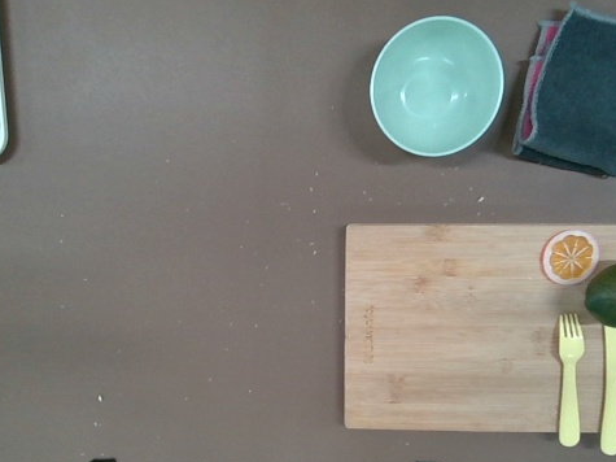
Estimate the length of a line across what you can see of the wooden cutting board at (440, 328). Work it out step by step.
True span ≈ 27.4 cm
Edge pixels: (345, 328), (601, 328)
Span in the image = 601 - 345 = 256 px
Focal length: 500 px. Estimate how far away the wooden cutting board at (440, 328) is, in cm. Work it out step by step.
Depth = focal length × true span / span in the image = 500 × 27.4 / 256 = 53.5 cm
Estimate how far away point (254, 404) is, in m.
0.604
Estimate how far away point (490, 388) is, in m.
0.562
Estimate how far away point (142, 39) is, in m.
0.511
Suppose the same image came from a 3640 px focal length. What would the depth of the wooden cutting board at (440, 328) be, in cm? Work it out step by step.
Depth = focal length × true span / span in the image = 3640 × 27.4 / 256 = 389.6 cm
